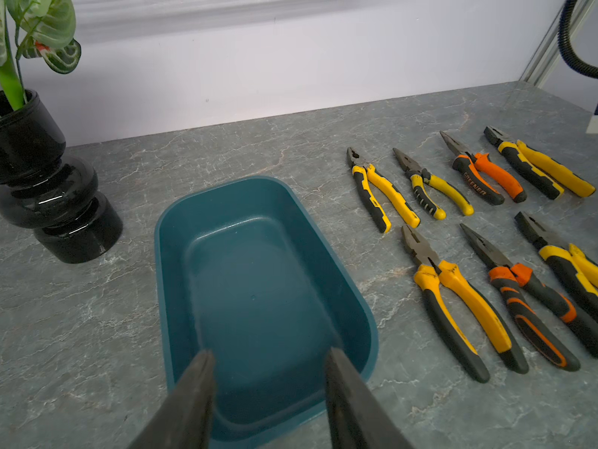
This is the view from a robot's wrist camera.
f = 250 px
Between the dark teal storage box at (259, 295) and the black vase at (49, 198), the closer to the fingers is the dark teal storage box.
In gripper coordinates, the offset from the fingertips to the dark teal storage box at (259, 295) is 0.5 cm to the left, 11.5 cm down and 16.1 cm forward.
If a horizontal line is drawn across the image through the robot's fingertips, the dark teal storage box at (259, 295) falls above it.
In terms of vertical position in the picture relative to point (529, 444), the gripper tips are further up.
